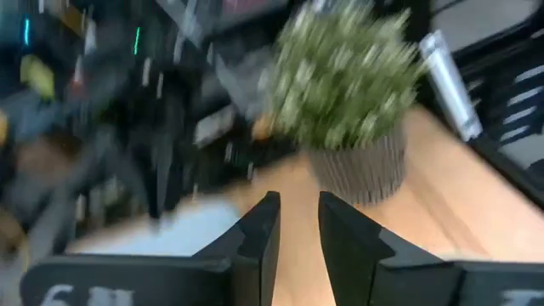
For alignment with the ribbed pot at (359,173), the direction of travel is right.
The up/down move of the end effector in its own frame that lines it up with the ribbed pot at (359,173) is 7.1 cm down.
